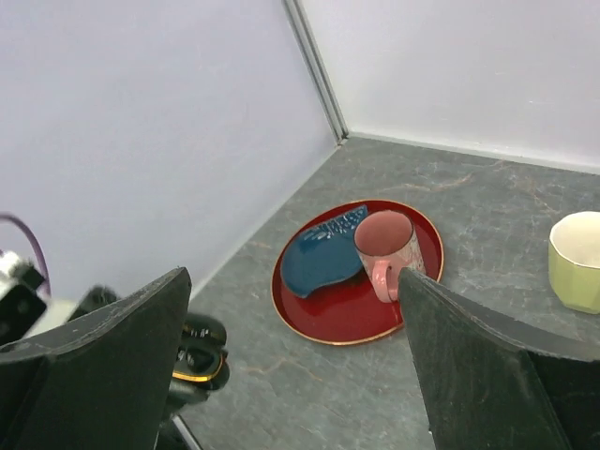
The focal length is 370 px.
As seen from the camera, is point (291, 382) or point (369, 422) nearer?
point (369, 422)

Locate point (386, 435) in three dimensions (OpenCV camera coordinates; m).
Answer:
(0.110, 0.259, 0.449)

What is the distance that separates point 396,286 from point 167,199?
1.605 feet

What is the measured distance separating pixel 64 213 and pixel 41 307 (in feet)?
1.410

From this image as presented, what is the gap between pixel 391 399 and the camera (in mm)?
475

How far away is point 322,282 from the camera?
61.6 cm

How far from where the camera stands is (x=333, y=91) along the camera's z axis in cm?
92.2

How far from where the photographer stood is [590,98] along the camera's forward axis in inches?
21.63

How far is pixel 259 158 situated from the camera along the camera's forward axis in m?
0.871

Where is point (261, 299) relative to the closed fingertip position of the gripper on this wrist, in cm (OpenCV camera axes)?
(-6.8, 11.7, 53.8)

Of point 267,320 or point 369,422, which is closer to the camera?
point 369,422

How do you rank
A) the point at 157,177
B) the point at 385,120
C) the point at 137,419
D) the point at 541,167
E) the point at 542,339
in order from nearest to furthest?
the point at 542,339 < the point at 137,419 < the point at 541,167 < the point at 157,177 < the point at 385,120

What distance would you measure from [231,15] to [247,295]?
556 millimetres

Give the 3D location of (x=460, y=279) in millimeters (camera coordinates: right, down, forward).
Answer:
(246, 82, 553)

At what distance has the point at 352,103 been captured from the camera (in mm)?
909

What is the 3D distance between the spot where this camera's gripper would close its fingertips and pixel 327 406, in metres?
0.423

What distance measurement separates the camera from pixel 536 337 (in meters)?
0.079

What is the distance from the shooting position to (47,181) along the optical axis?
1.980 feet

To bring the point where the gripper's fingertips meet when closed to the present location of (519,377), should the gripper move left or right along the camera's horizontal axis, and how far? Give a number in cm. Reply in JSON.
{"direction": "right", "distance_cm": 4.4}

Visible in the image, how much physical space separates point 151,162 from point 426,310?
691mm

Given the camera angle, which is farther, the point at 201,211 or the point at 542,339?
the point at 201,211

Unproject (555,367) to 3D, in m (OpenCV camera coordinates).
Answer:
(0.042, 0.023, 0.059)

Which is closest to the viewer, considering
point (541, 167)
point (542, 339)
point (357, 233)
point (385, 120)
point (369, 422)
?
point (542, 339)

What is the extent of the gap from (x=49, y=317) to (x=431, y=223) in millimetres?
539

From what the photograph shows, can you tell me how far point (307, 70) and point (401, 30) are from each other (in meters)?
0.268

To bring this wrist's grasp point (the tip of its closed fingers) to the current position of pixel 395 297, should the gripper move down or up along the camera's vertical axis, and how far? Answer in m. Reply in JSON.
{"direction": "down", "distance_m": 0.080}

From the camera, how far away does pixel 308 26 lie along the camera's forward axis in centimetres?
82.2
